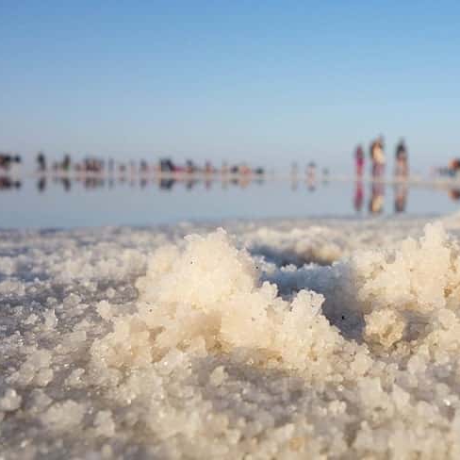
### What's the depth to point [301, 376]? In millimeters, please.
Approx. 467 millimeters.

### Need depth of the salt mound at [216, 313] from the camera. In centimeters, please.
Approx. 47.6 centimeters.

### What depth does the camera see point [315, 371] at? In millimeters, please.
Approx. 467 millimeters.

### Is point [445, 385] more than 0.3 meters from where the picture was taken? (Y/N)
Y.

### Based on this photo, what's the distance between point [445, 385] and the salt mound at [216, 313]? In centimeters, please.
Approx. 12.3 centimeters.

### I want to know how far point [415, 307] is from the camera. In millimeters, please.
Approx. 482 millimeters.

